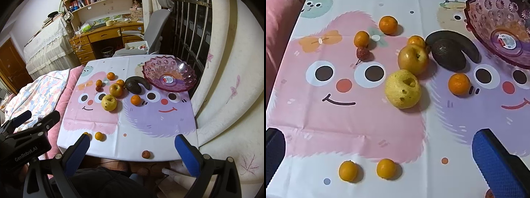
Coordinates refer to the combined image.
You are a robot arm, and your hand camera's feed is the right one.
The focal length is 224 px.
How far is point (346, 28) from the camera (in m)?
0.568
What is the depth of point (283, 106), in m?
0.443
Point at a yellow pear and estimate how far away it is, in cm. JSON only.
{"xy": [403, 89], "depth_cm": 38.9}
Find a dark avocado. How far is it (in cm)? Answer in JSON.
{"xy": [448, 53], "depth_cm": 44.9}
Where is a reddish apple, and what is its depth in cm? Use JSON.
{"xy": [413, 59], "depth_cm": 43.2}
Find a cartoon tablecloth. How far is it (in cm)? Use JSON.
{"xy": [363, 112], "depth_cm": 43.0}
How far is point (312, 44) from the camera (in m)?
0.541
